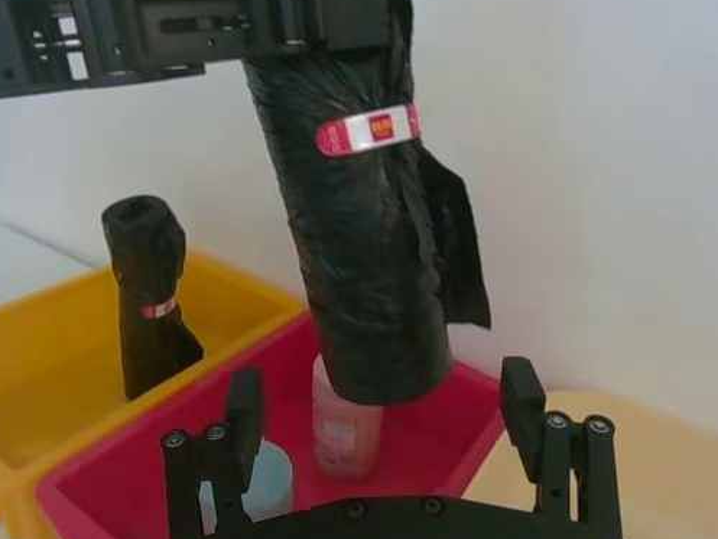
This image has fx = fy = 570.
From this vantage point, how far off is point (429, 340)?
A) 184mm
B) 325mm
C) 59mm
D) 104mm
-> A)
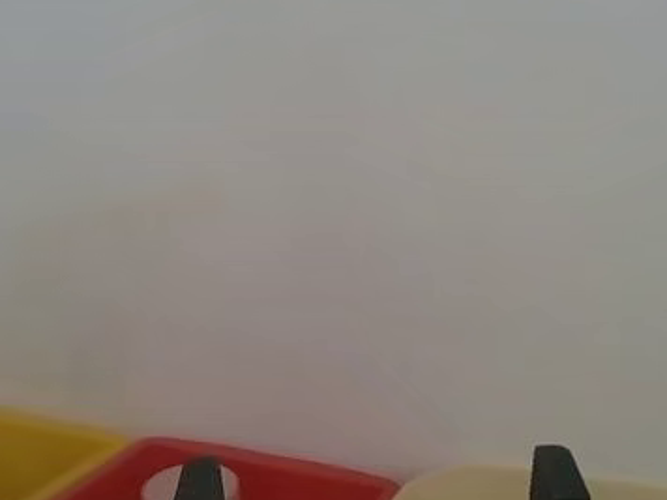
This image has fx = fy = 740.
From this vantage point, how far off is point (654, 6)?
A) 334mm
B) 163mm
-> A)
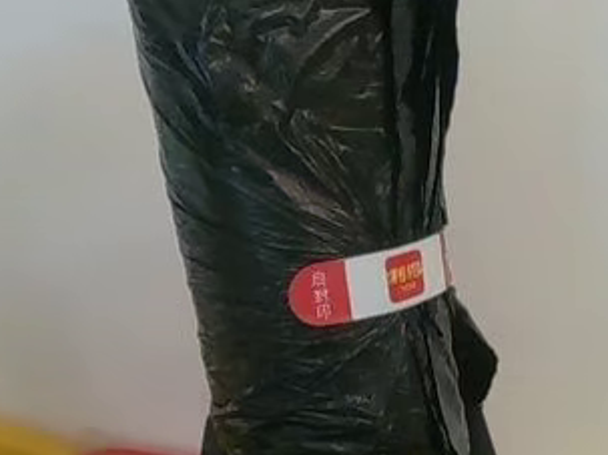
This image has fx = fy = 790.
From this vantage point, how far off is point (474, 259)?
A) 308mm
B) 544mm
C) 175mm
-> A)
